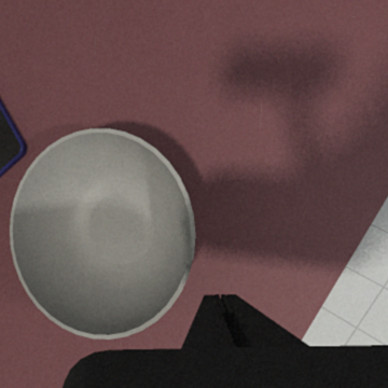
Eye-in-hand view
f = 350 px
[request] Is the bowl located at x=102, y=233 less than 10cm from the camera?
[reply] No
[request] depth of point x=159, y=320
[reply] 28.1cm.
[request] Range to point x=123, y=200?
[reply] Depth: 28.7cm.
[request] Going by depth from the camera, is point x=285, y=273 the nearer one relative to point x=12, y=359?
[reply] Yes
[request] Distance of the bowl located at x=102, y=233 relative to point x=274, y=257?
[reply] Estimated: 13.8cm.
[request] What is the distance between the camera and point x=274, y=257?
[reply] That's 26.3cm.
